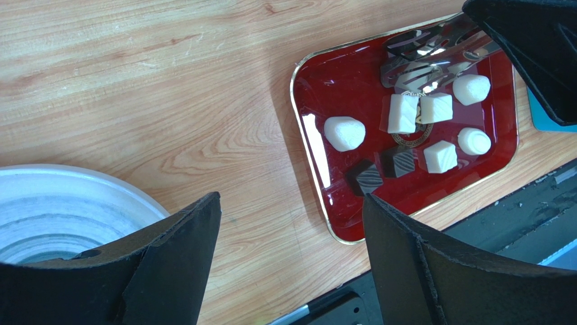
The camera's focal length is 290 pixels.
how far away is point column 554, row 209 from the camera in this shot
A: 65.2 centimetres B: 38.7 centimetres
B
Estimate depth: point column 484, row 54.
A: 18.4 centimetres B: 30.1 centimetres
A
Distance between point column 80, row 101 and point column 246, row 162 please
A: 4.5 centimetres B: 12.1 centimetres C: 2.8 centimetres D: 7.4 centimetres
B
I want to know how far point column 20, row 177 is from the camera.
A: 17.3 centimetres B: 9.7 centimetres
A
How far away does point column 327, row 144 sit from the point where this was shot?
A: 95.6 centimetres B: 13.4 centimetres C: 25.7 centimetres D: 49.6 centimetres
C
